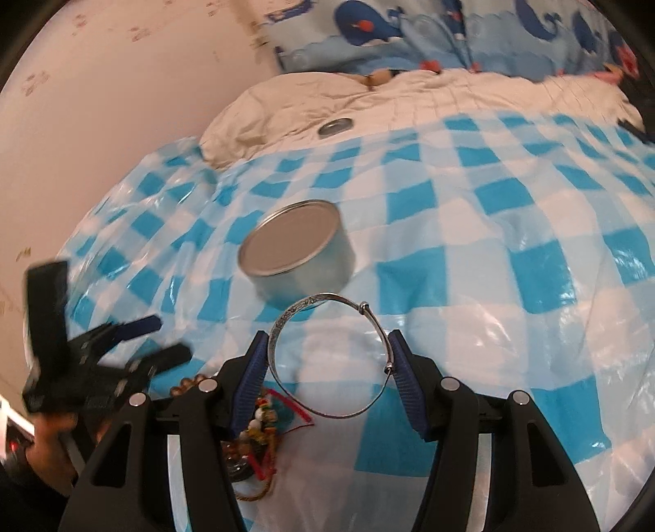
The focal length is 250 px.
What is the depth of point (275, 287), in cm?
20.1
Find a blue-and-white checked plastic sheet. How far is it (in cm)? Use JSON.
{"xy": [503, 235], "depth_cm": 16.8}
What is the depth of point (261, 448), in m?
0.127
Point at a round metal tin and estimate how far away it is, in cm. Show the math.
Location: (299, 253)
Endpoints: (244, 273), (347, 237)
Apparent size = sqrt((347 - 244)**2 + (273 - 237)**2) = 109 px
Physical size ~ 9.1 cm
Distance = focal length * physical size / apparent size = 250 * 9.1 / 109 = 20.9 cm
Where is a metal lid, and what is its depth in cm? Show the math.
Location: (297, 231)
Endpoints: (239, 266), (337, 210)
Apparent size = sqrt((337 - 239)**2 + (266 - 210)**2) = 113 px
Physical size ~ 10.0 cm
Distance = focal length * physical size / apparent size = 250 * 10.0 / 113 = 22.1 cm
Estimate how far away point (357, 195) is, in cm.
30.8
